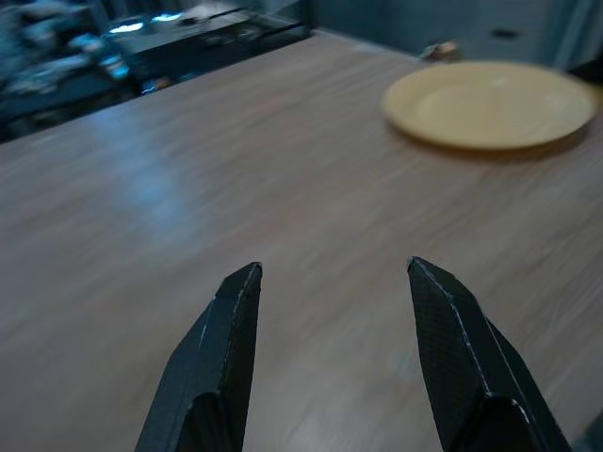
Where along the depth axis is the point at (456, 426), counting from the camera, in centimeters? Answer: 7.4
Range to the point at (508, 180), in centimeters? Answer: 32.3
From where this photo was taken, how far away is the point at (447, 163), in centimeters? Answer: 35.3
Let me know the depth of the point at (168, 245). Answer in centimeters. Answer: 32.7
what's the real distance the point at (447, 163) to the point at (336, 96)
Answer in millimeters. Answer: 202
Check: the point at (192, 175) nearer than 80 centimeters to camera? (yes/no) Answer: yes
